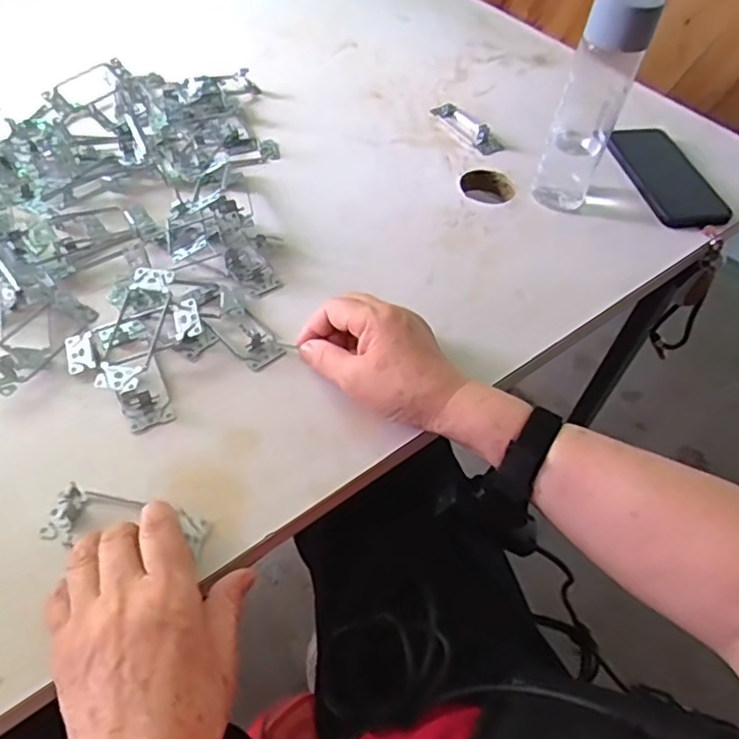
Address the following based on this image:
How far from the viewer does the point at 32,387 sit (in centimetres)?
46.2

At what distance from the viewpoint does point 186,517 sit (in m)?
0.41

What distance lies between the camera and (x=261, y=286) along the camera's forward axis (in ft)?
1.79

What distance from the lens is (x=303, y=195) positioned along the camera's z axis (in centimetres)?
62.7

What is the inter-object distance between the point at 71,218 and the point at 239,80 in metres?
0.29

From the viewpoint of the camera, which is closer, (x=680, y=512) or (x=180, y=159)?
(x=680, y=512)

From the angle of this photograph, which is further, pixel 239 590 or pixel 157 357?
pixel 157 357

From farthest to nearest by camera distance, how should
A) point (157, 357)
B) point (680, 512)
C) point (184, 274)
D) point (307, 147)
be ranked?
point (307, 147)
point (184, 274)
point (157, 357)
point (680, 512)

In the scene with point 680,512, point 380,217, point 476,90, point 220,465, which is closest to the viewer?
point 680,512

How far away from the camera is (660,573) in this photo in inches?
14.67

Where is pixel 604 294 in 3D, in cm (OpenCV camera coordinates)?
(22.4, -7.1, 59.3)

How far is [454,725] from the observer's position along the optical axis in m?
0.39

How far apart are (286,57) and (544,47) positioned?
0.35 meters

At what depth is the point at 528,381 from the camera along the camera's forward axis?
135.1cm

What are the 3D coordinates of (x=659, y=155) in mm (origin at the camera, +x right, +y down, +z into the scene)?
(325, -240, 697)

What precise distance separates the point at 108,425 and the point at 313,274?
8.71 inches

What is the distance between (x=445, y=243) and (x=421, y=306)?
83 millimetres

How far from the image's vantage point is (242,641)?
105.8 centimetres

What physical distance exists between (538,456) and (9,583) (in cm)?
34.1

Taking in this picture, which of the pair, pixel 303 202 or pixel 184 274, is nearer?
pixel 184 274

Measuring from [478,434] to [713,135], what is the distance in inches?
22.45

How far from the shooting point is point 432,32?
862 mm

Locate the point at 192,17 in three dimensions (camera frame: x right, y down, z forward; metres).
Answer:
(-0.236, -0.470, 0.808)
